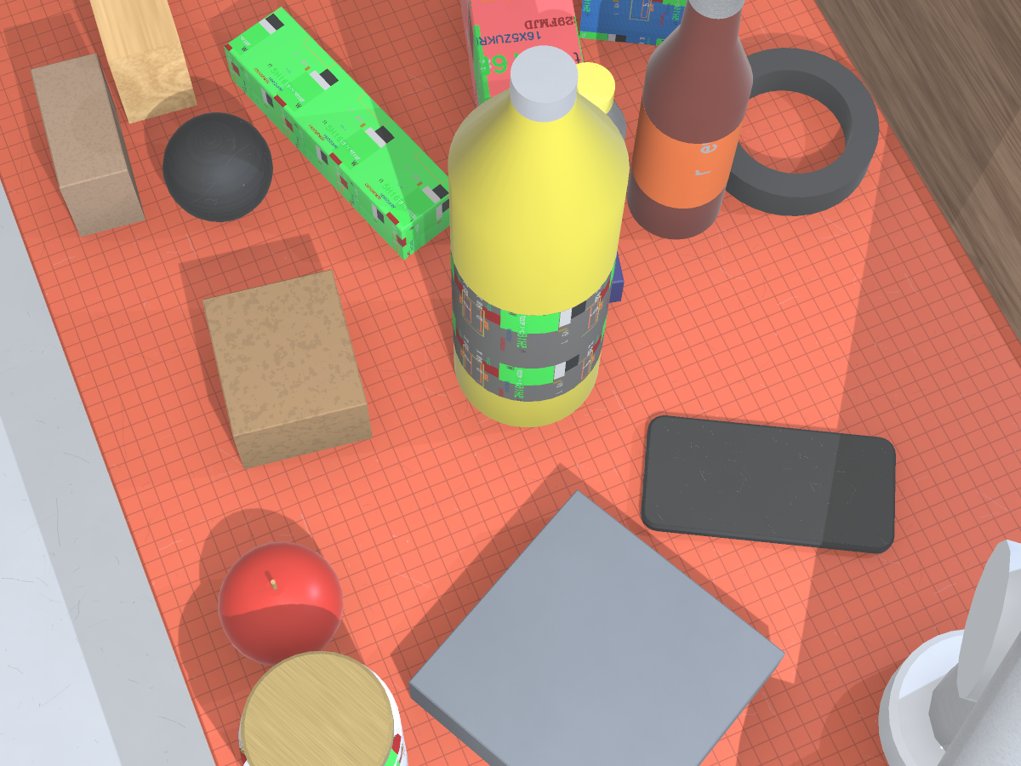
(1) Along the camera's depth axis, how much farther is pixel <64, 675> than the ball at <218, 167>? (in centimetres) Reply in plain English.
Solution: The difference in camera distance, pixel <64, 675> minus the ball at <218, 167>, is 74.6 centimeters.
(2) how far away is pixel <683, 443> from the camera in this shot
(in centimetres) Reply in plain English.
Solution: Pixel <683, 443> appears at a camera distance of 103.0 centimeters.
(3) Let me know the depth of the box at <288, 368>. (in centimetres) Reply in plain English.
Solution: From the lens, the box at <288, 368> is about 99.5 centimeters away.
